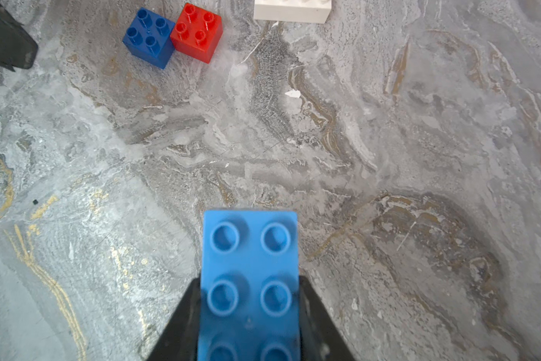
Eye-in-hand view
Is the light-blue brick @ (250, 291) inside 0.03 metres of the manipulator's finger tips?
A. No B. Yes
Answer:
B
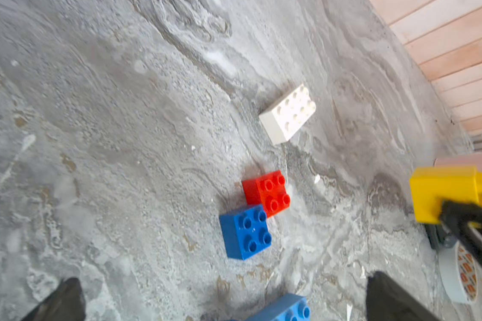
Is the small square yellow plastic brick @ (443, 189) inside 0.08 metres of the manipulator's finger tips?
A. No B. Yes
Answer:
A
